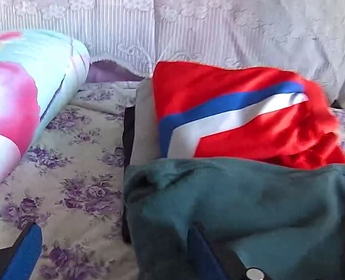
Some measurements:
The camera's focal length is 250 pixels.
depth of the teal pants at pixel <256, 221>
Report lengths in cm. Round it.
Depth: 13 centimetres.
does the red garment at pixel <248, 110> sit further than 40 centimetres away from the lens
nope
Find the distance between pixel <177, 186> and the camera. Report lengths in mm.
It's about 130 millimetres away.
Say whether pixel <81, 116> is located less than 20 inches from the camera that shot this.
yep
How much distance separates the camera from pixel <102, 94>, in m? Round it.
Around 0.46 metres.
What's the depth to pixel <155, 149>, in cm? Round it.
Estimated at 23 centimetres.
